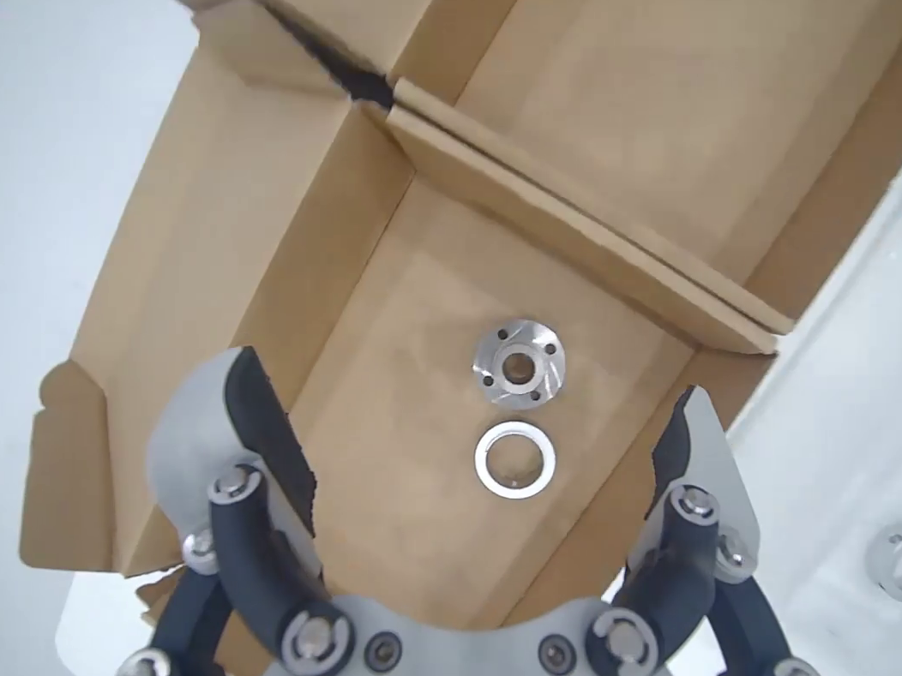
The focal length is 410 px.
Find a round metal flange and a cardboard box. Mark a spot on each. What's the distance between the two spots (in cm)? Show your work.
Round metal flange: pixel (520, 356), depth ≈ 24.3 cm
Cardboard box: pixel (623, 149), depth ≈ 23.4 cm
Offset in the image plane ≈ 13.4 cm
Depth offset = 24.3 − 23.4 = 0.9 cm
Straight-line distance = √(offset in the image plane² + depth offset²) = √(13.4² + 0.9²) = 13.4 cm
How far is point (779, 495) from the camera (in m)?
0.252
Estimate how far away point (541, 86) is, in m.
0.234
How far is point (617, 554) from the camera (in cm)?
21.0
